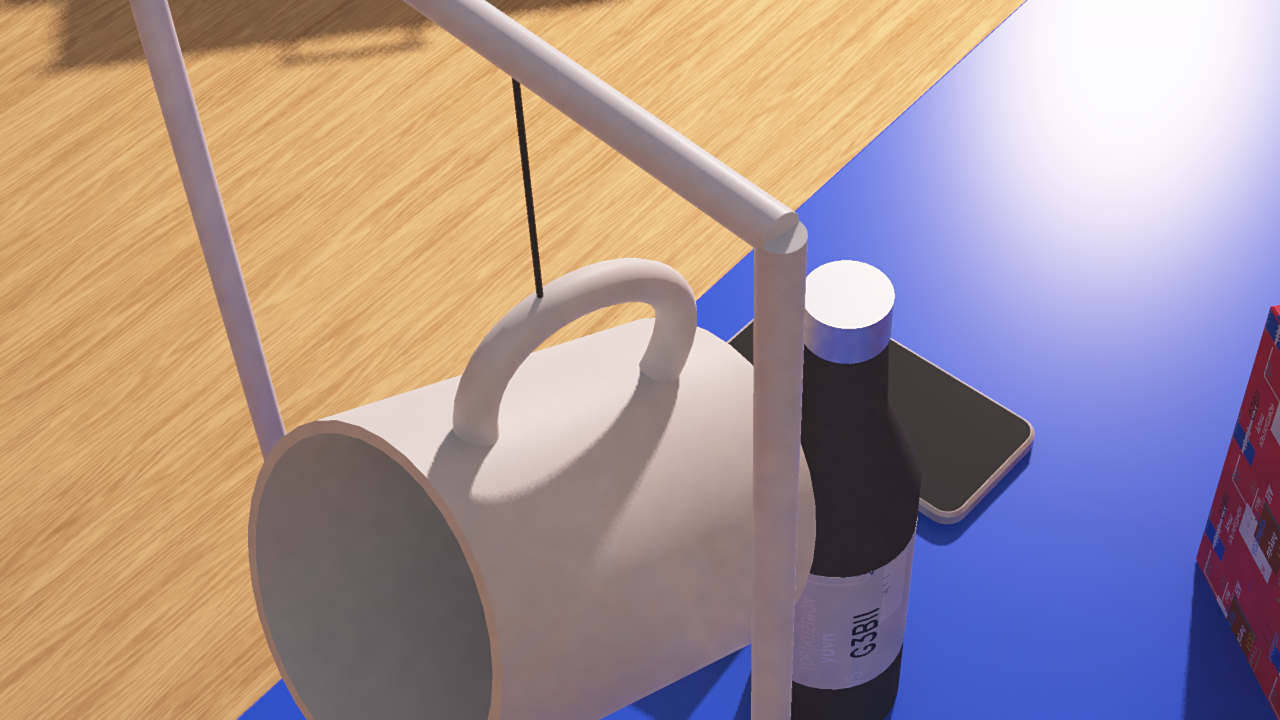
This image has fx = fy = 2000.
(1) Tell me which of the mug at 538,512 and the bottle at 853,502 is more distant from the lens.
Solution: bottle
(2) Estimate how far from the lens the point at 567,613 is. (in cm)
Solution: 42.9
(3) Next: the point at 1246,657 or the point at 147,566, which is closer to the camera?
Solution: point at 1246,657
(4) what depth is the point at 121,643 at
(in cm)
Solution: 188.3
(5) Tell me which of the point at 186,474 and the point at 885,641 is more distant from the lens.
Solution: point at 186,474
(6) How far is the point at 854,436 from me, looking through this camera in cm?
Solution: 67.3
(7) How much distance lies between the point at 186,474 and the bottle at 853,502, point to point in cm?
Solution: 143.1
